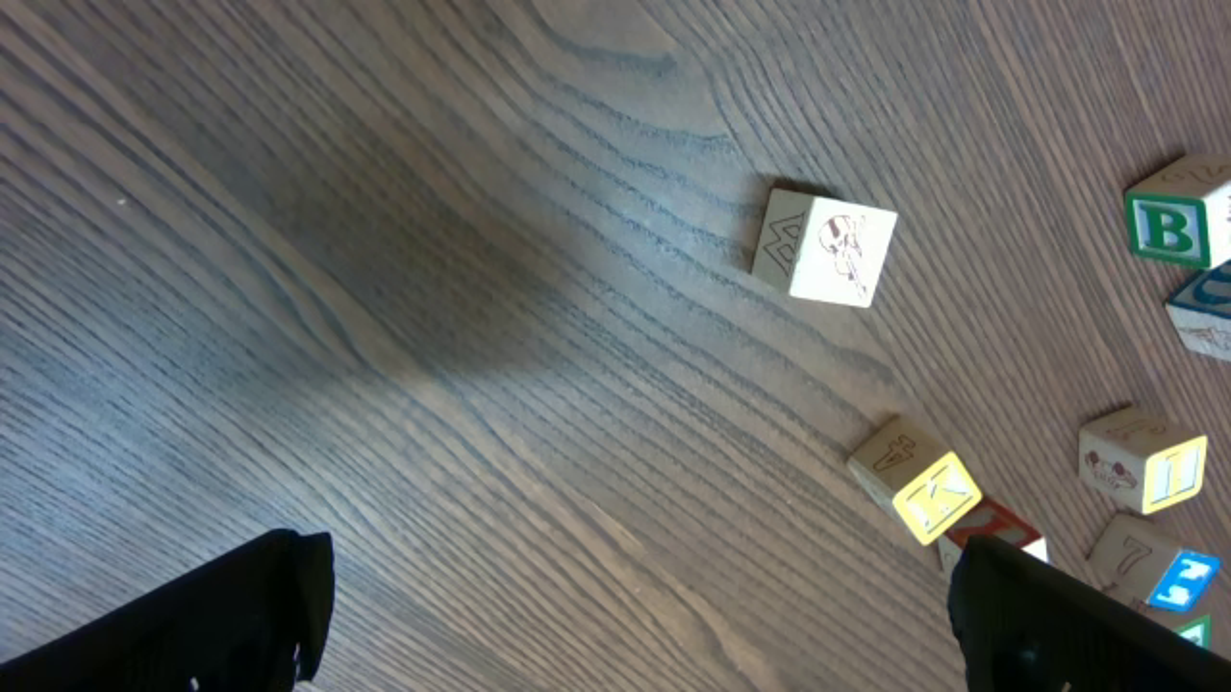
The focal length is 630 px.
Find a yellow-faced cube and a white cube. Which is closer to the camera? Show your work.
Yellow-faced cube: pixel (908, 469), depth: about 22.8 cm
White cube: pixel (822, 248), depth: about 18.7 cm
Comparison: 18.7 < 22.8
Answer: white cube
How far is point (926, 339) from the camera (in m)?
0.243
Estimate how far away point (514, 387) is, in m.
0.211
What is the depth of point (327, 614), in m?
0.097
